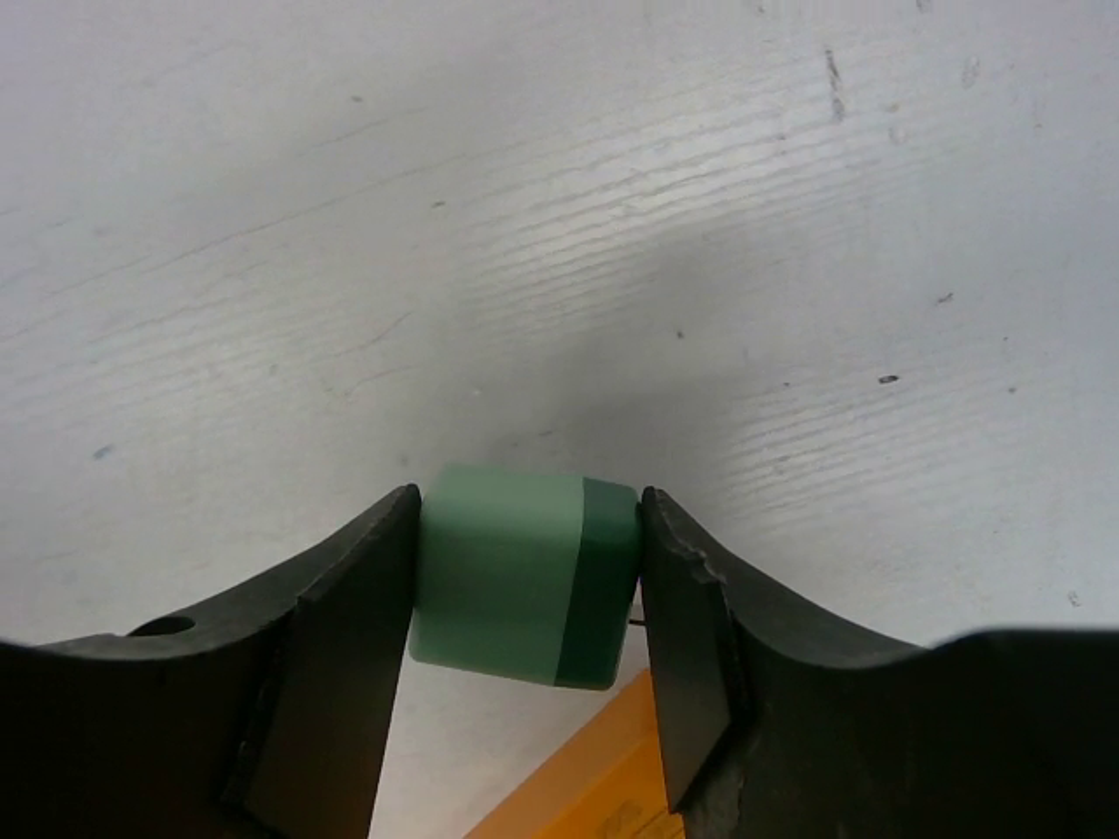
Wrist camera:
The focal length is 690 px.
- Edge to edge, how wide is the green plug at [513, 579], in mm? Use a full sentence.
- To fit around the green plug at [513, 579], the fingers should spread 43 millimetres.
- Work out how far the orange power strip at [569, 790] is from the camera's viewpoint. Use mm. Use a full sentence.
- In this image, the depth of the orange power strip at [569, 790] is roughly 180 millimetres.
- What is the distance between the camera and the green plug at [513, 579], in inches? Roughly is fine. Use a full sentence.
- The camera sees the green plug at [513, 579] at a depth of 5 inches.
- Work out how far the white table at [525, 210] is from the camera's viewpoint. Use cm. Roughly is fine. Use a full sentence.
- Looking through the camera, the white table at [525, 210] is about 17 centimetres away.
